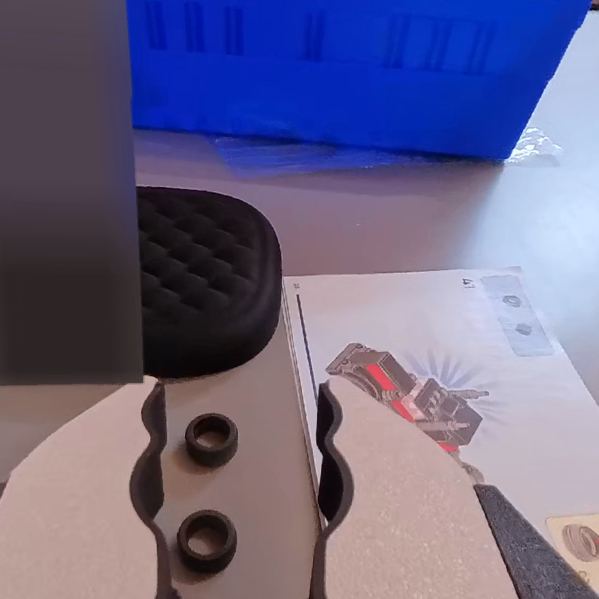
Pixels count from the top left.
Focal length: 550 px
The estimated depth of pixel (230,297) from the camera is 0.254 metres.
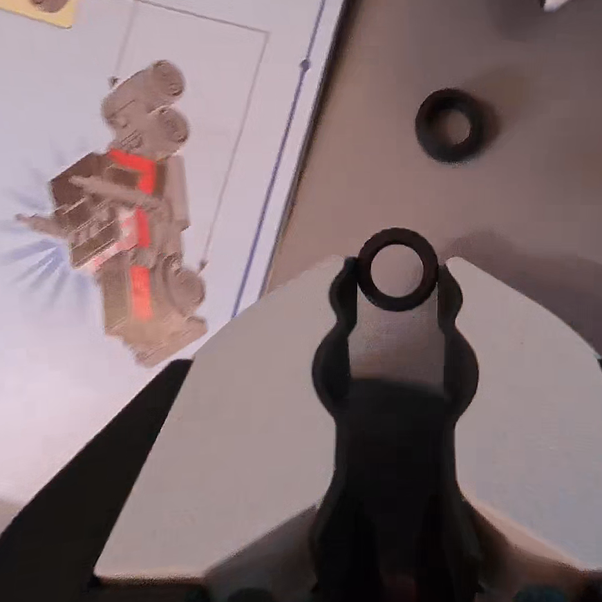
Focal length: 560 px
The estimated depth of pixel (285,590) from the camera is 0.072 metres.
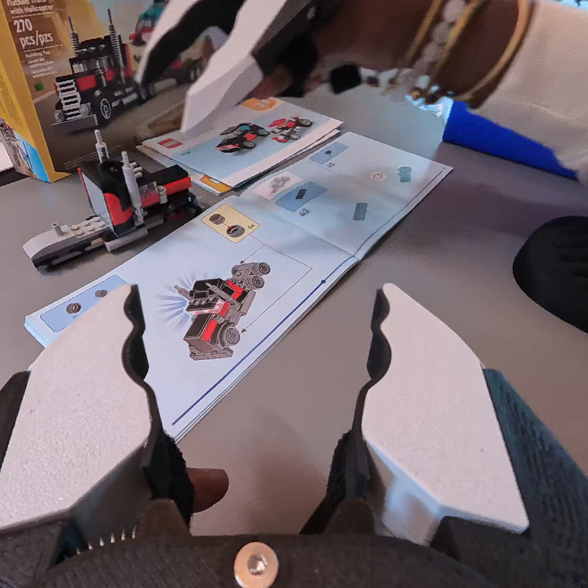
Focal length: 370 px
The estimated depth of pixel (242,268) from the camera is 0.271 metres.
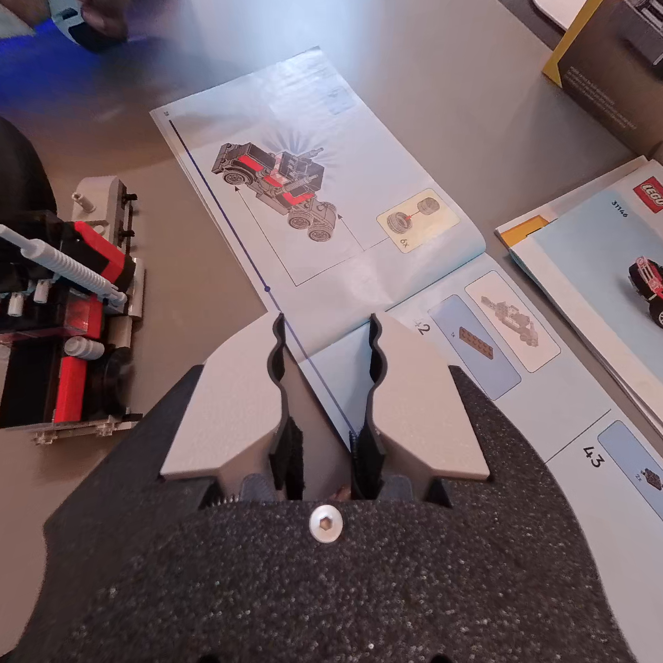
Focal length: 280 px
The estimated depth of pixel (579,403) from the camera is 0.140 metres.
